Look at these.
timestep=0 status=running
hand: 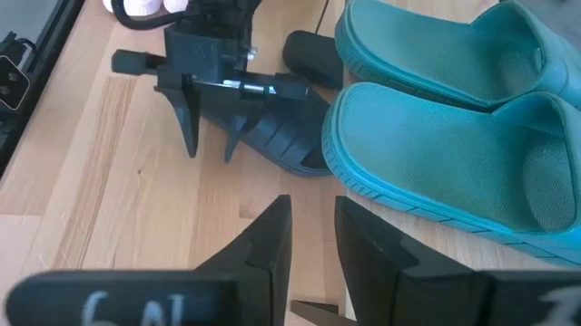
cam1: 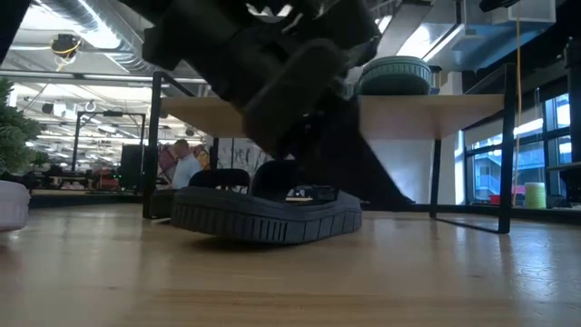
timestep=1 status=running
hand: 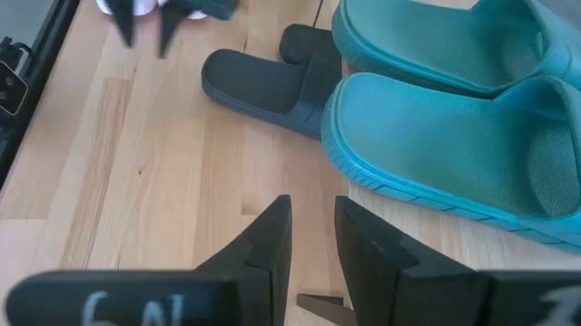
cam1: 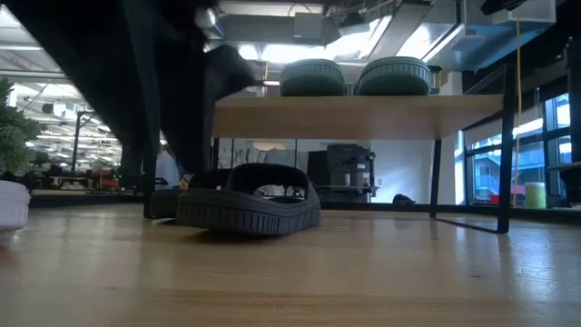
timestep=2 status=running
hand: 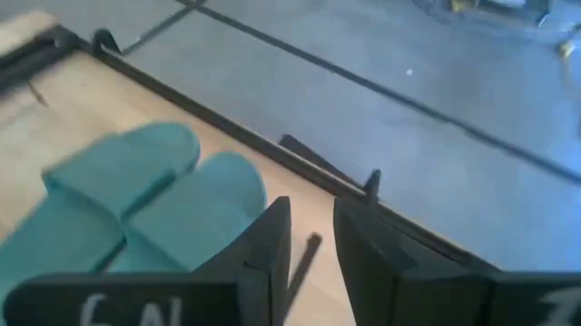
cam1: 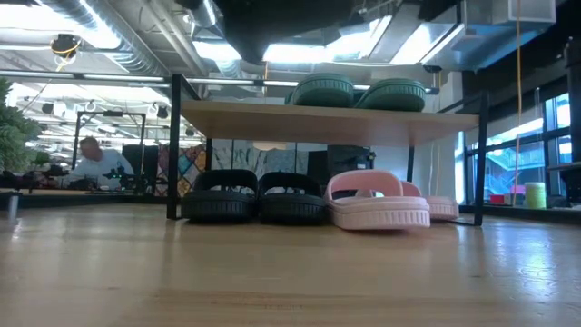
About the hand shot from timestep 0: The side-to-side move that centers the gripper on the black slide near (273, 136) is 0.028 m to the left.
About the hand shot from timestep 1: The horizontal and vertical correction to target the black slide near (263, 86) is 0.045 m to the left and 0.015 m up.
